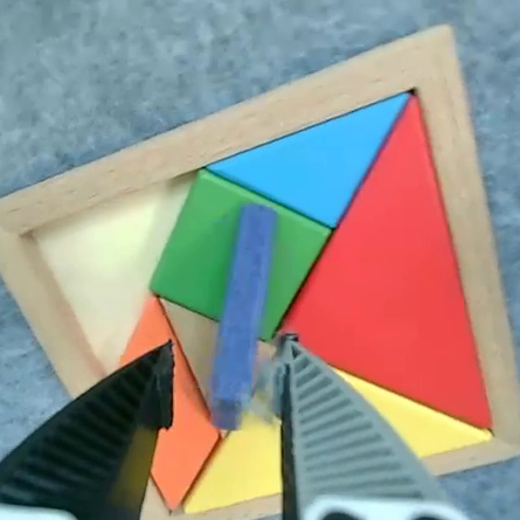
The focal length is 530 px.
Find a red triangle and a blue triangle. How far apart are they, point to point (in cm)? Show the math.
Red triangle: pixel (378, 309), depth ≈ 13.9 cm
Blue triangle: pixel (310, 170), depth ≈ 12.6 cm
Offset in the image plane ≈ 4.0 cm
Depth offset = 13.9 - 12.6 = 1.3 cm
Straight-line distance = sqrt(offset in the image plane^2 + depth offset^2) = sqrt(4.0^2 + 1.3^2) = 4.2 cm
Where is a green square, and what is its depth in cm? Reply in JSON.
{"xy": [191, 275], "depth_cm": 13.7}
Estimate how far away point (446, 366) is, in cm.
14.5
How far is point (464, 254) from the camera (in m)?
0.134
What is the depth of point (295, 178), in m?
0.127
